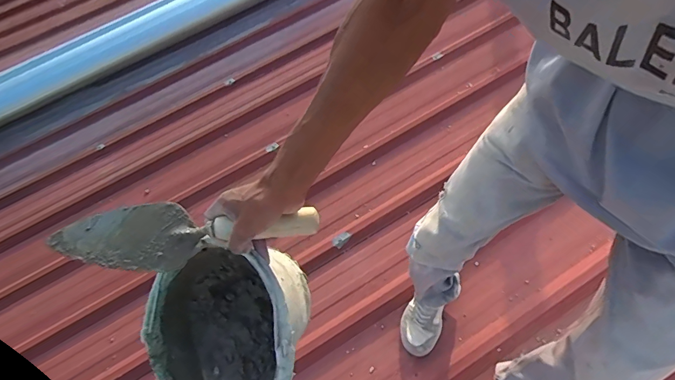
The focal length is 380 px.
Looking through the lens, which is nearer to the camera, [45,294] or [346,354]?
[346,354]

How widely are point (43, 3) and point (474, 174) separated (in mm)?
2647

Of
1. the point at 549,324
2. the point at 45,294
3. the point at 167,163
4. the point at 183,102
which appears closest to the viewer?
the point at 549,324

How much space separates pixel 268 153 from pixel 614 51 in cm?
135.9

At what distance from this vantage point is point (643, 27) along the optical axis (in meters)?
0.215

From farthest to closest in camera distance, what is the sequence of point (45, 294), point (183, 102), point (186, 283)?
point (183, 102) → point (45, 294) → point (186, 283)

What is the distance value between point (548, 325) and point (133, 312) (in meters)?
1.243

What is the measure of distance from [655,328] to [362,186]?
38.87 inches

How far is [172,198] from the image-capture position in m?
1.466

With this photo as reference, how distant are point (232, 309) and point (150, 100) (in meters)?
1.467

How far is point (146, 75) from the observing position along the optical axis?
1856 mm

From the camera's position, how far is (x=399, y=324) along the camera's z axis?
1.114 metres

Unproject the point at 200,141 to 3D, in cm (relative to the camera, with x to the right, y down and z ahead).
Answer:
(-57.9, -20.6, 161.1)

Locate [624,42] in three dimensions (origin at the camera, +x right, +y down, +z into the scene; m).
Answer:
(0.171, -0.088, 0.228)

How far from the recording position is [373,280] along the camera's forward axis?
3.902 feet

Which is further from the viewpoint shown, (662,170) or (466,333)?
(466,333)

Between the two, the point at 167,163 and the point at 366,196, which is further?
the point at 167,163

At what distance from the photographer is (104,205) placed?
4.824 feet

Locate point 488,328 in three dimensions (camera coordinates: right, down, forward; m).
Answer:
(0.420, 0.387, 1.064)

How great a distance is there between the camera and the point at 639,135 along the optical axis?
0.385 m

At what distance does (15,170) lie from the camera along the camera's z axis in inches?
61.46

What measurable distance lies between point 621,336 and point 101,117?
6.341ft

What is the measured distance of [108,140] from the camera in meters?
1.642
